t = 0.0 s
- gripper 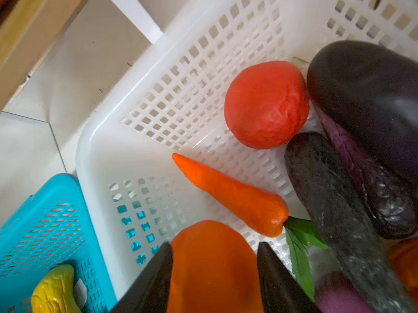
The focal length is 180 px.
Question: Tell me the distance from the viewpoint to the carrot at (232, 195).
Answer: Roughly 17.4cm

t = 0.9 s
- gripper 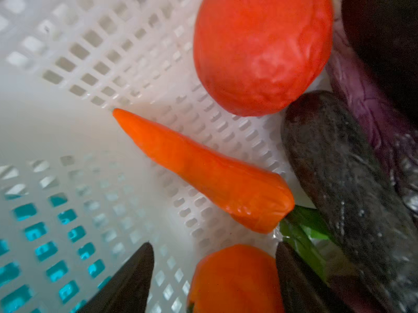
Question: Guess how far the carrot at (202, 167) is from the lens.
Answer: Roughly 11.6cm

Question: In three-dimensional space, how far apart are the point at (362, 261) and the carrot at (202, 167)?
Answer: Roughly 9.1cm

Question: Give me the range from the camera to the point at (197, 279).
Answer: Roughly 10.0cm

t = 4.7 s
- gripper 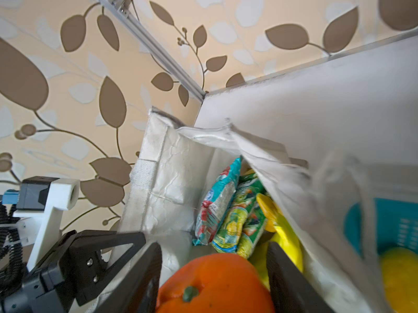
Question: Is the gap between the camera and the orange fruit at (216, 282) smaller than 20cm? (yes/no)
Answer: Yes

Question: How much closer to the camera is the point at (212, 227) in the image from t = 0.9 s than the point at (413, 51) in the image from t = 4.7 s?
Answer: 17.8cm

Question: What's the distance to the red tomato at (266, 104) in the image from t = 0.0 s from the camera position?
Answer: Roughly 13.4cm

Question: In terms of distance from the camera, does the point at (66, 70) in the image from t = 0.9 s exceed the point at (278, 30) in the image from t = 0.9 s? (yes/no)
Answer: Yes

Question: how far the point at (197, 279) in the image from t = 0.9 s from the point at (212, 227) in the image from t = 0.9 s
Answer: Roughly 4.7cm

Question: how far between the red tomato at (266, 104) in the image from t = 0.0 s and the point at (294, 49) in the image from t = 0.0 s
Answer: Roughly 8.8cm

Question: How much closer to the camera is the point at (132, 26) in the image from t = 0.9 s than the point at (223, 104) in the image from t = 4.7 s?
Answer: 56.3cm

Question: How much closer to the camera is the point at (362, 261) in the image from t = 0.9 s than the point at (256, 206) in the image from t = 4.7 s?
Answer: 21.7cm

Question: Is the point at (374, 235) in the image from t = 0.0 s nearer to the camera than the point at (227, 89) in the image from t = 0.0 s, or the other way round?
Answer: The point at (374, 235) in the image from t = 0.0 s

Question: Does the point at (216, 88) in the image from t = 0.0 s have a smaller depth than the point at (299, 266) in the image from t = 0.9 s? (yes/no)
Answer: No

